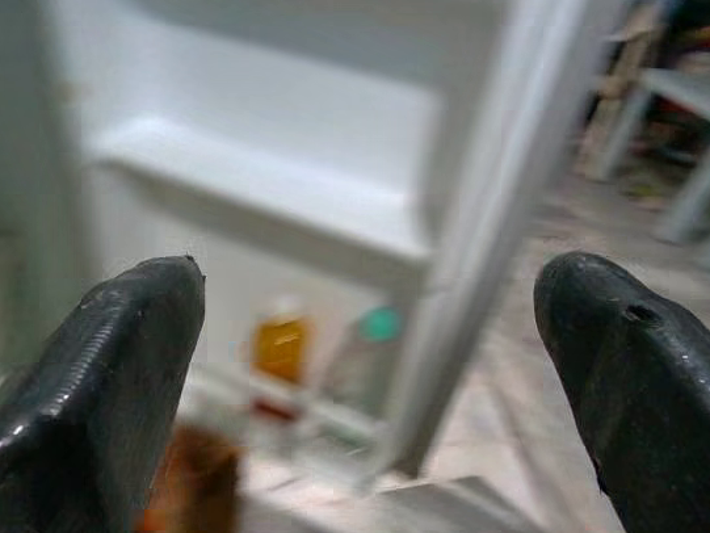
Prompt: Please report the distance between the lens and the spot at [517, 464]. (in mm)
Response: 1027 millimetres

Prompt: Of the spot at [534, 531] and the spot at [683, 532], which has the smaller depth?
Response: The spot at [683, 532]

Prompt: Which one is more distant from the lens: the spot at [58, 30] or the spot at [709, 377]?
Response: The spot at [58, 30]

Prompt: Estimate the distance from the camera to the spot at [473, 481]. (in mm)
Response: 987 millimetres

